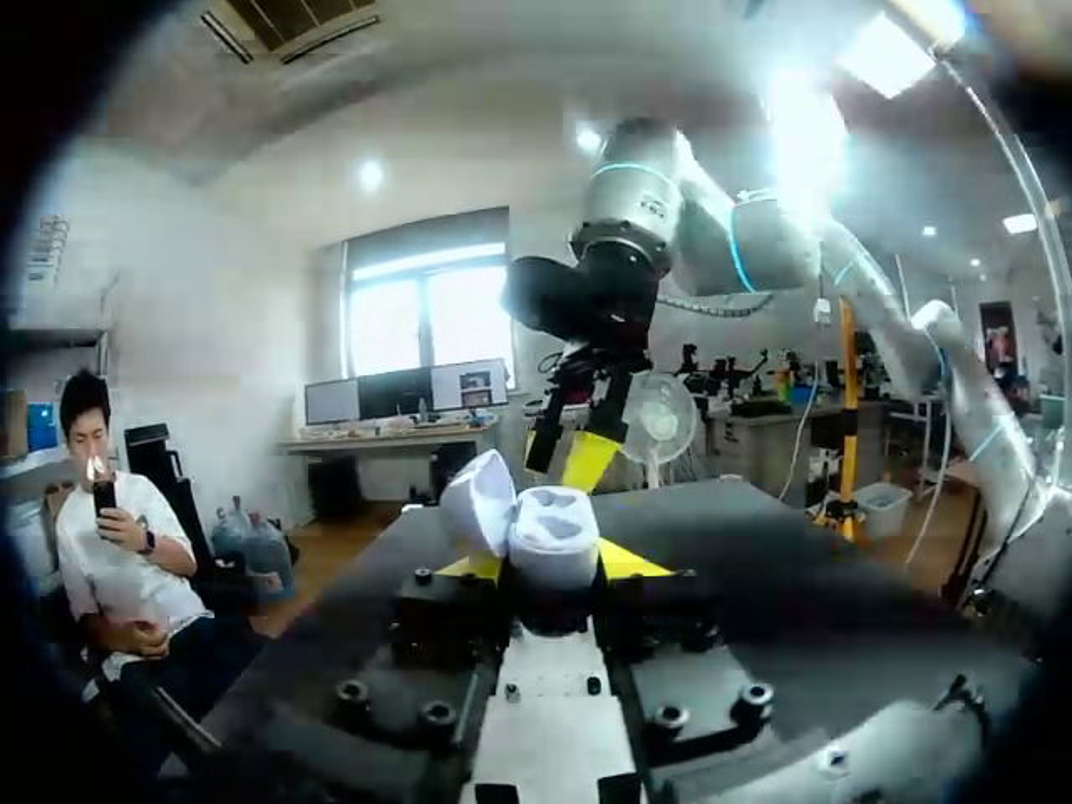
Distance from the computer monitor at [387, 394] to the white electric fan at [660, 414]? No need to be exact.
~2.12 metres.
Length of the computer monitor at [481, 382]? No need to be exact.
~0.54 metres.
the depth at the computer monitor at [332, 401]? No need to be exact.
~2.46 metres.
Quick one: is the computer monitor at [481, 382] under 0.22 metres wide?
No.
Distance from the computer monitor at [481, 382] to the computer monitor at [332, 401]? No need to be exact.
~1.28 metres.
